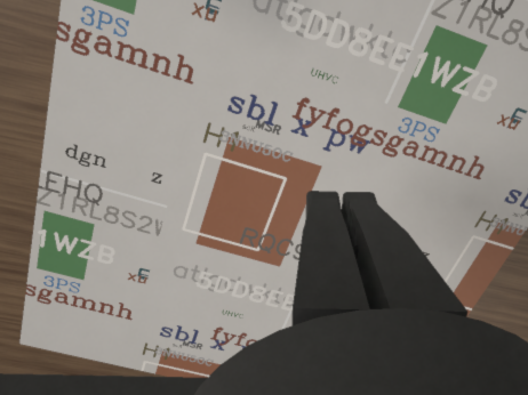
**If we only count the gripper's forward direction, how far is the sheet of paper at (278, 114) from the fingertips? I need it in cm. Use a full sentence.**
Only counting the approach direction, the sheet of paper at (278, 114) is forward of the fingertip plane by 6.5 centimetres.

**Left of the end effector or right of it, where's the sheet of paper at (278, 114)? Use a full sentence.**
Relative to the gripper, the sheet of paper at (278, 114) is on the left.

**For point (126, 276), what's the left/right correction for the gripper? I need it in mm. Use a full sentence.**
The lateral shift required before the jaws line up with point (126, 276) is 91 millimetres to the left.

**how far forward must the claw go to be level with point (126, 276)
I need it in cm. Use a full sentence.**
The along-axis distance from the fingertips to point (126, 276) works out to 6.2 centimetres.

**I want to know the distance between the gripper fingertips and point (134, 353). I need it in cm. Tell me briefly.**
Point (134, 353) lies roughly 16.5 centimetres from the fingertips.

